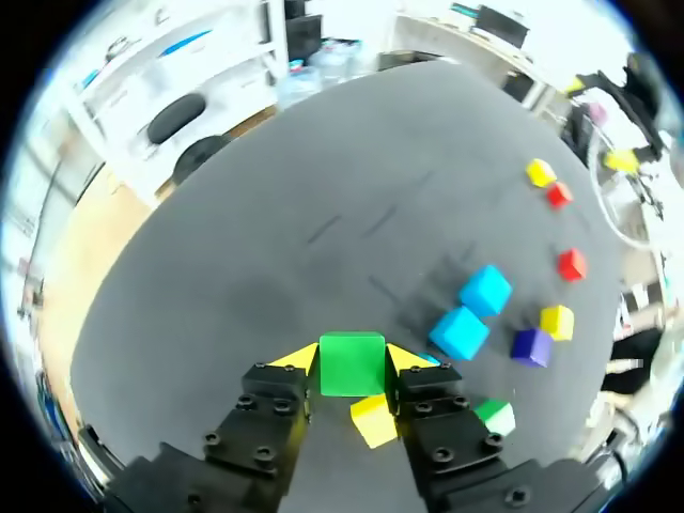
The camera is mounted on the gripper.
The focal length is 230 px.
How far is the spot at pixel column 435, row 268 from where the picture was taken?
19.3 cm.
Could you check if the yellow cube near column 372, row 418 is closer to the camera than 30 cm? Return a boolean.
True
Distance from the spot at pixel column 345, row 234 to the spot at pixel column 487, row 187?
19.0 cm.
